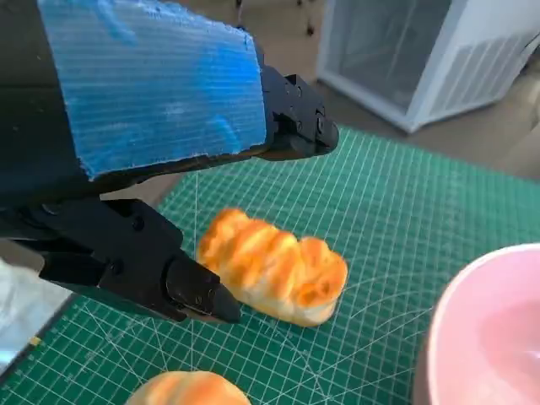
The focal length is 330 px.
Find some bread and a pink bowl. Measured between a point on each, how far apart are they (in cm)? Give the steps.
Bread: pixel (291, 278), depth ≈ 21.3 cm
Pink bowl: pixel (478, 359), depth ≈ 21.5 cm
Offset in the image plane ≈ 13.5 cm
Depth offset = 21.5 - 21.3 = 0.2 cm
Straight-line distance = √(offset in the image plane² + depth offset²) = √(13.5² + 0.2²) = 13.5 cm
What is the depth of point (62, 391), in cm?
20.6
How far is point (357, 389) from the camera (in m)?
0.21
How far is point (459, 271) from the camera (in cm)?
27.4
